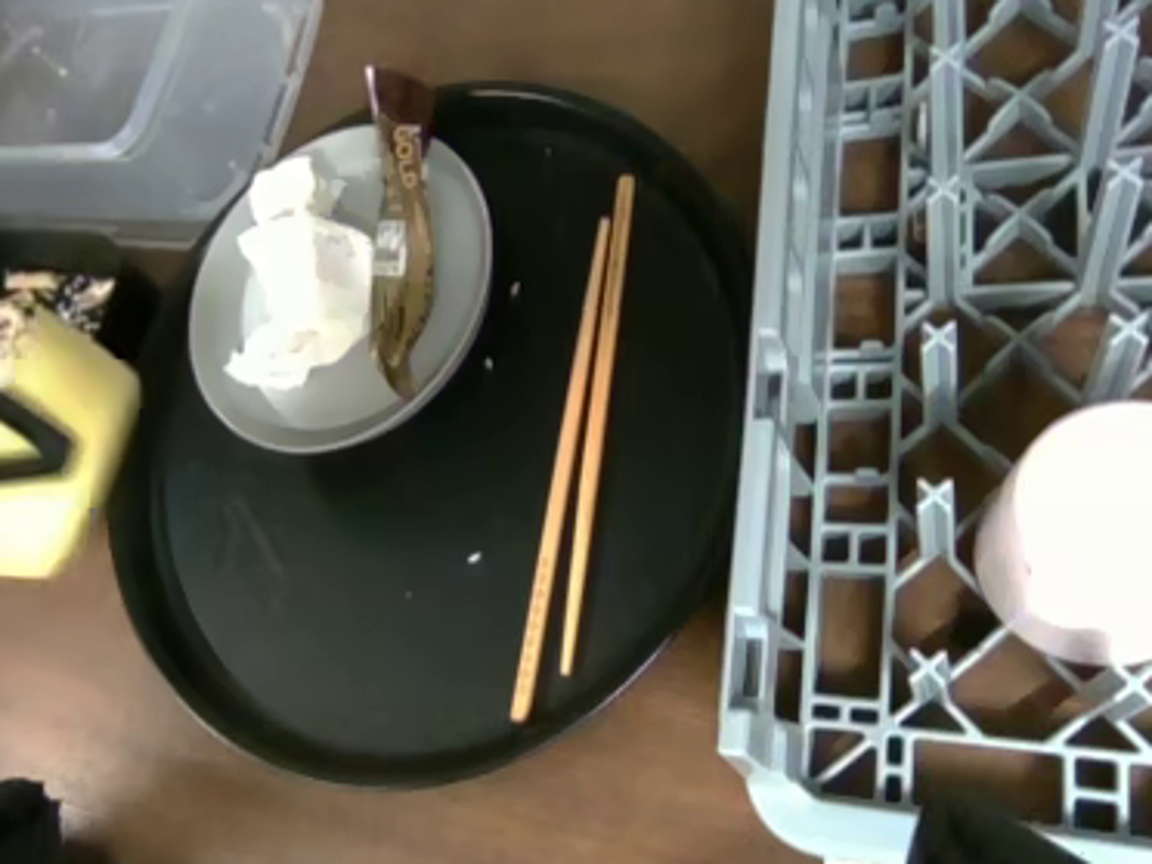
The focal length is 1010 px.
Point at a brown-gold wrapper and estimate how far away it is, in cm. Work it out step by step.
Position in the image: (397, 209)
Edge pixels: (398, 72), (406, 397)
Size in the image = √((406 − 398)² + (397 − 72)²) = 325 px
Actual size ≈ 16.9 cm
Depth = focal length × actual size ÷ size in the image = 1010 × 16.9 ÷ 325 = 52.5 cm
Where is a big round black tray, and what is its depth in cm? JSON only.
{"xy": [363, 627], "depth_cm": 49.0}
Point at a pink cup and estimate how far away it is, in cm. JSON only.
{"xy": [1116, 528], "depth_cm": 27.5}
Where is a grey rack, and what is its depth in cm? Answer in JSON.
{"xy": [1104, 128], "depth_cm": 36.5}
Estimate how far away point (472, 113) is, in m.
0.534
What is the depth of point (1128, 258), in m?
0.378
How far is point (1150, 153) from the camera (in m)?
0.382
